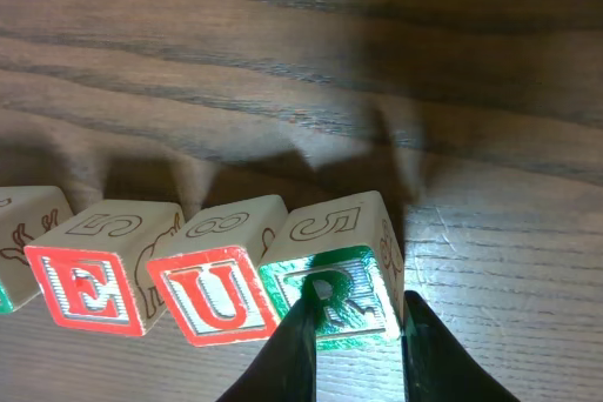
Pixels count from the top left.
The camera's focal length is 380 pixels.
Q1. how far is the hand from the block seen at (18, 212) at the finger tips
A1. Around 10.8 cm to the block seen at (18, 212).

